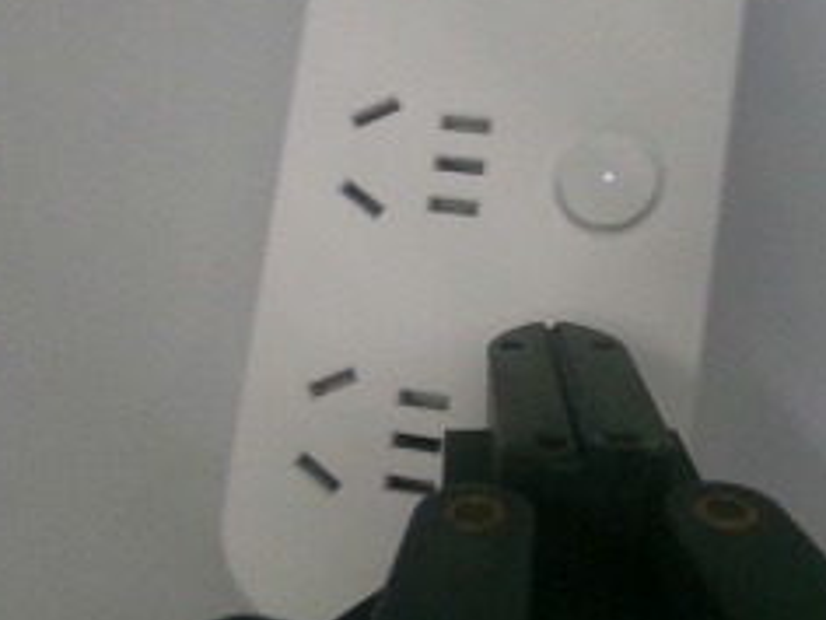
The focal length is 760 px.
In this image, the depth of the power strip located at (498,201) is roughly 0.11 m.
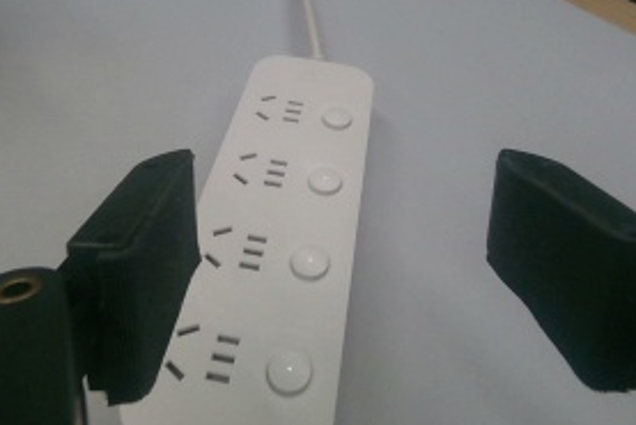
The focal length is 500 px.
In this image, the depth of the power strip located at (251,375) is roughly 0.16 m.
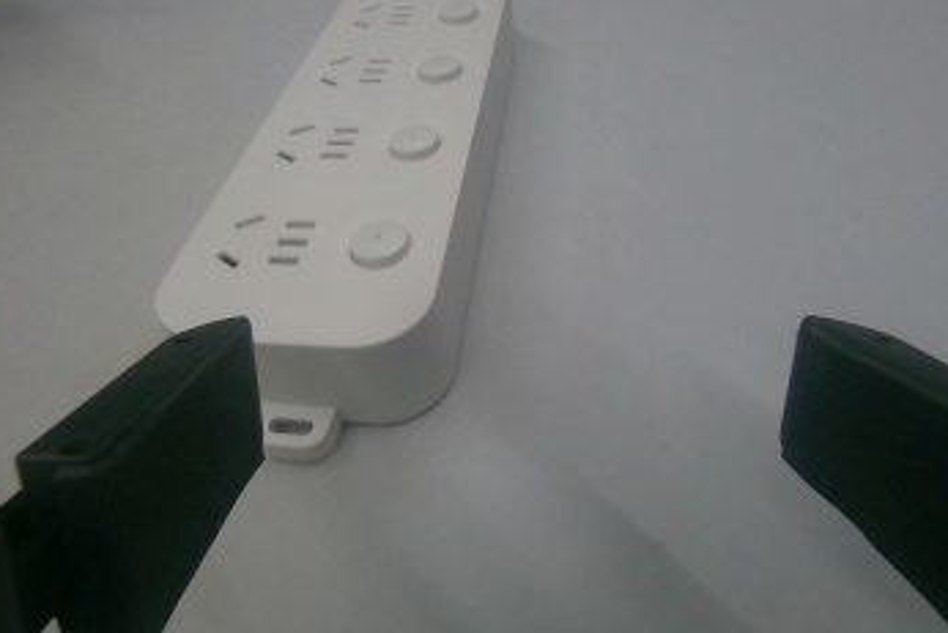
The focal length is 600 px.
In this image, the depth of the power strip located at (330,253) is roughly 0.14 m.
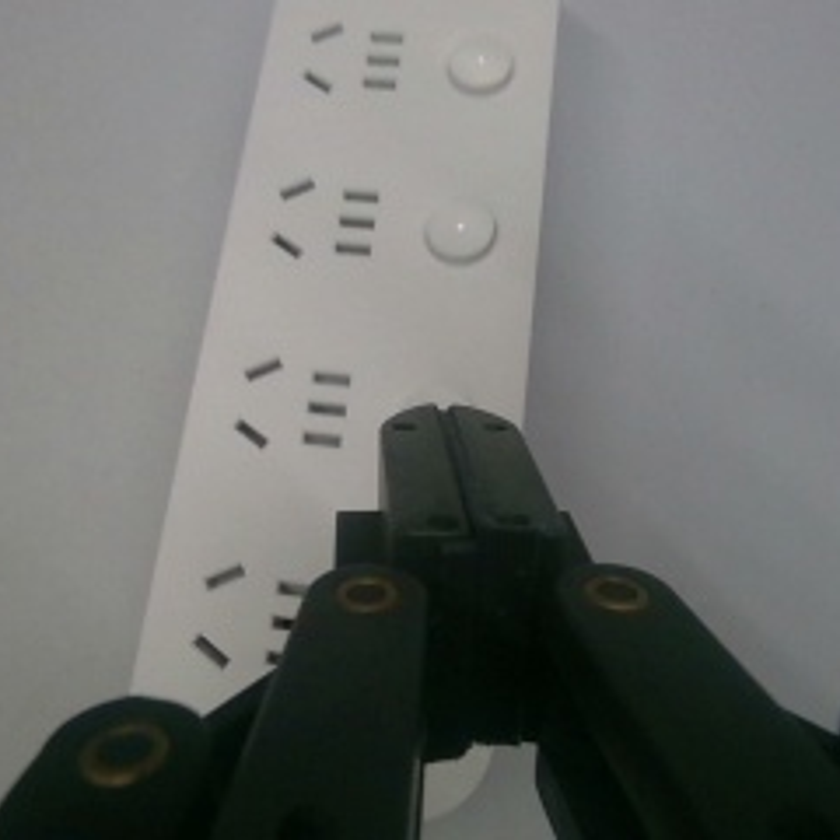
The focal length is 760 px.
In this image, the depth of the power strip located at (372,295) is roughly 0.16 m.
